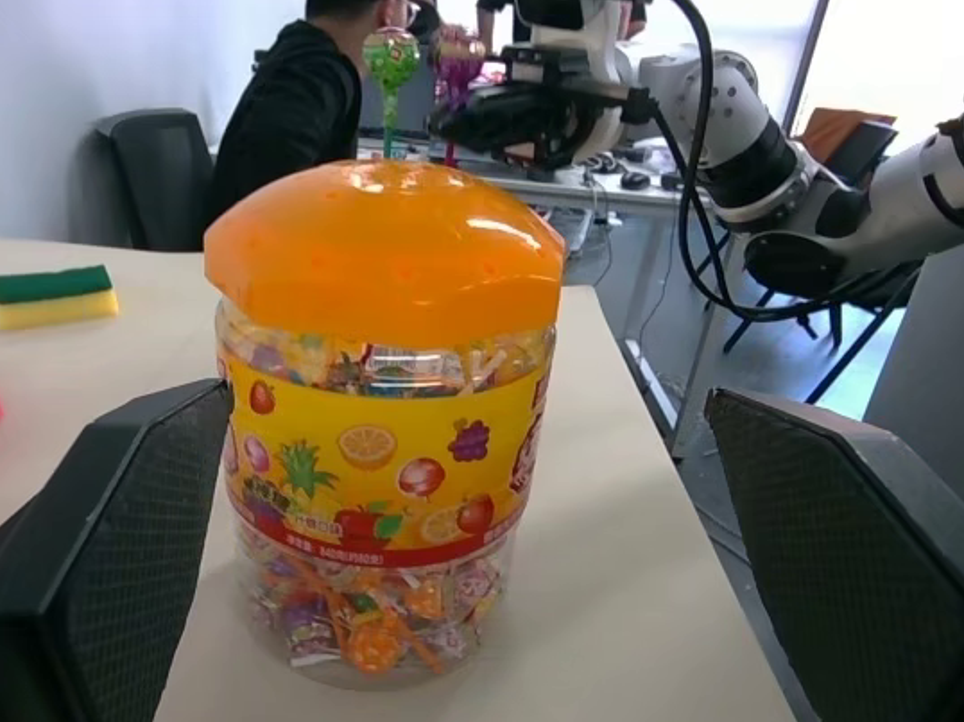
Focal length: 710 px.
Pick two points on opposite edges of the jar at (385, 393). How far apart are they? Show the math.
Actual span ≈ 21.2 cm
Endpoints: (385, 162), (385, 678)
Span in the image = 678 − 162 = 516 px
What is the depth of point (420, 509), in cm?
25.8
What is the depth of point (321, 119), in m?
1.076
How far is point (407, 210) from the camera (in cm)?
23.4
